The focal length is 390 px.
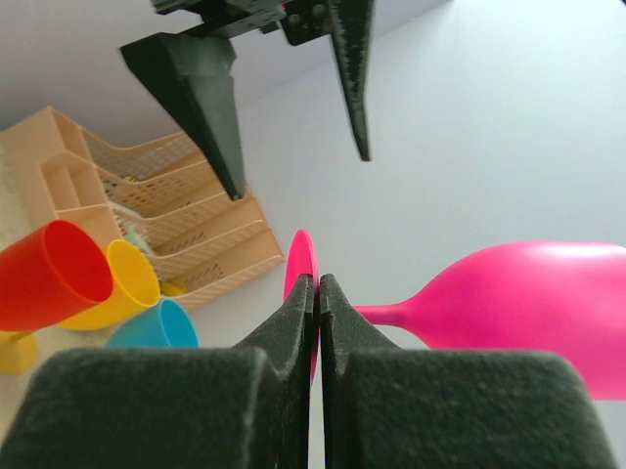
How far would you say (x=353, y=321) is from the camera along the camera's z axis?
9.5 cm

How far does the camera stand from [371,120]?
2.853ft

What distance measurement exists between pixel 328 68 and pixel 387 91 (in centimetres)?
15.0

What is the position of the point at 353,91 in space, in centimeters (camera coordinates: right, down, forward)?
(1.5, -6.5, 16.7)

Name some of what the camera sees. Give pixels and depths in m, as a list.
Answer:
- bowl (532, 305): 0.163 m

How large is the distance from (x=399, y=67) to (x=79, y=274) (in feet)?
2.594

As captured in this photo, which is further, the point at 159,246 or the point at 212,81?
the point at 159,246

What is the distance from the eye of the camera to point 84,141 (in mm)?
634

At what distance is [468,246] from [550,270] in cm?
66.8

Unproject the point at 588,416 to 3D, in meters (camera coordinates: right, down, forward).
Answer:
(0.022, 0.015, 0.031)

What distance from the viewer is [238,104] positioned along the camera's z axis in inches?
34.87

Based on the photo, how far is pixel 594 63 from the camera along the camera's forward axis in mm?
833

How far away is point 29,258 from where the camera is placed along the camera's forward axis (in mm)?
301

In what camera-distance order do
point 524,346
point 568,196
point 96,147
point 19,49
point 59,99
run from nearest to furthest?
point 524,346 → point 19,49 → point 59,99 → point 96,147 → point 568,196

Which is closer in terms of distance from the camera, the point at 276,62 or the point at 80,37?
the point at 80,37

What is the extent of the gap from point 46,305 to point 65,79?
18.73 inches

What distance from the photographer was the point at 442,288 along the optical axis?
17.9cm

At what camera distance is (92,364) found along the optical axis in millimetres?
34
